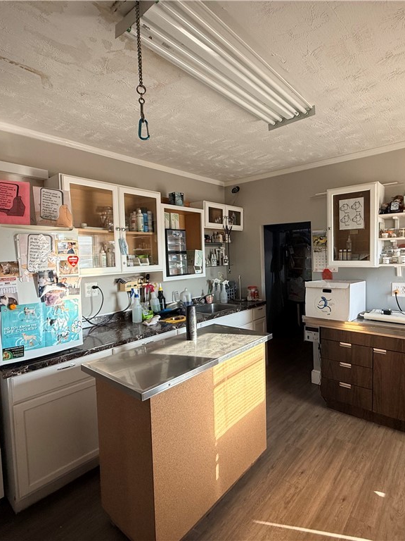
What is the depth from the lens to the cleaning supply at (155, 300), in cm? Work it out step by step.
Opposite edges: (153, 287), (157, 313)
Physical size across the view: about 26.7 cm
Apparent size = sqrt((157 - 153)^2 + (313 - 287)^2) = 26 px
Focal length: about 290 px
Depth = focal length * physical size / apparent size = 290 * 26.7 / 26 = 297.8 cm
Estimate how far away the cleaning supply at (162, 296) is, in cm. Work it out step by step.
Opposite edges: (158, 286), (164, 309)
Physical size across the view: about 24.9 cm
Apparent size = sqrt((164 - 158)^2 + (309 - 286)^2) = 24 px
Depth = focal length * physical size / apparent size = 290 * 24.9 / 24 = 300.9 cm
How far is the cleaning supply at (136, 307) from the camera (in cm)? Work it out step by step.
Opposite edges: (136, 290), (137, 323)
Physical size across the view: about 32.2 cm
Apparent size = sqrt((137 - 136)^2 + (323 - 290)^2) = 33 px
Depth = focal length * physical size / apparent size = 290 * 32.2 / 33 = 283.0 cm
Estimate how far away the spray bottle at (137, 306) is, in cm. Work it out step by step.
Opposite edges: (136, 289), (137, 323)
Physical size across the view: about 33.4 cm
Apparent size = sqrt((137 - 136)^2 + (323 - 289)^2) = 34 px
Depth = focal length * physical size / apparent size = 290 * 33.4 / 34 = 284.9 cm
